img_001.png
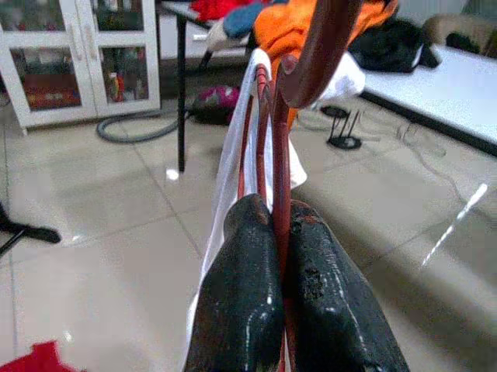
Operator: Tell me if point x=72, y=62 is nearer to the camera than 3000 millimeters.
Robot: Yes.
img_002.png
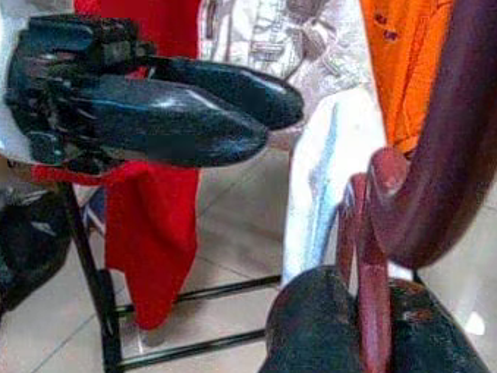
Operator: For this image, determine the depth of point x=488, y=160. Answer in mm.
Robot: Point x=488, y=160 sits about 57 millimeters away.
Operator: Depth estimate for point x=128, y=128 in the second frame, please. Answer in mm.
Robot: 207 millimeters or so.
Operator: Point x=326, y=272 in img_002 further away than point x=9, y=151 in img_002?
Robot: No.
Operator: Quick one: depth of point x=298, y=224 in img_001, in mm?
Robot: Close to 72 millimeters.
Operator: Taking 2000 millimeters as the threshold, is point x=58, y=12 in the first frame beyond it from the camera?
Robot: No.
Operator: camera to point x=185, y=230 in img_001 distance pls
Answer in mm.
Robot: 1140 millimeters.
